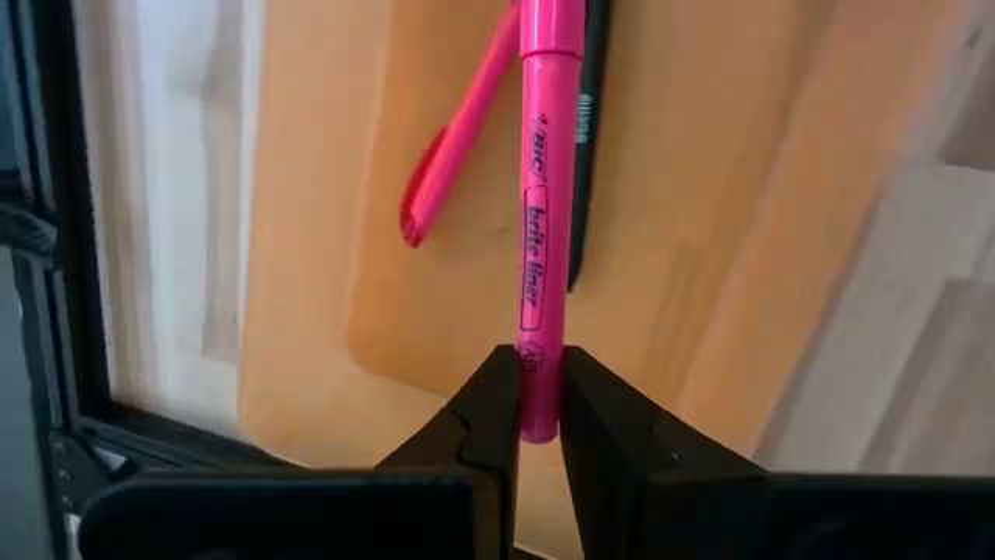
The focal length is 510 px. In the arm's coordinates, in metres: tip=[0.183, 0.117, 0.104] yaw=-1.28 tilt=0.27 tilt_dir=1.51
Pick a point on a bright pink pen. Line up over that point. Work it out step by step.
Bright pink pen: pixel (562, 83)
Where the gripper would land: (593, 260)
Gap right in the image ≈ 0.003 m
Gap up in the image ≈ 0.058 m
Image right, in the arm's axes = (cos(yaw), sin(yaw)) = (cos(-1.28), sin(-1.28)) = (0.287, -0.958)
Image up, in the arm's axes = (-sin(yaw), cos(yaw)) = (0.958, 0.287)
Move = gap right · image right + gap up · image up = 0.003 · (0.287, -0.958) + 0.058 · (0.958, 0.287) = (0.056, 0.014) m
Target = tip + move = (0.183, 0.117) + (0.056, 0.014) = (0.239, 0.131) m
Distance to move = √(0.056² + 0.014²) = 0.058 m
Lined up before the move (within 0.02 m)? 0.058 ≥ 0.02, so no
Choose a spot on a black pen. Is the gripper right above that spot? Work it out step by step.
Black pen: pixel (593, 94)
Where the gripper would land: (593, 260)
Gap right in the image ≈ -0.002 m
Gap up in the image ≈ 0.069 m
Image right, in the arm's axes = (cos(yaw), sin(yaw)) = (cos(-1.28), sin(-1.28)) = (0.287, -0.958)
Image up, in the arm's axes = (-sin(yaw), cos(yaw)) = (0.958, 0.287)
Move = gap right · image right + gap up · image up = -0.002 · (0.287, -0.958) + 0.069 · (0.958, 0.287) = (0.066, 0.022) m
Target = tip + move = (0.183, 0.117) + (0.066, 0.022) = (0.249, 0.139) m
Distance to move = √(0.066² + 0.022²) = 0.070 m
Lined up (within 0.02 m)? 0.070 ≥ 0.02, so no
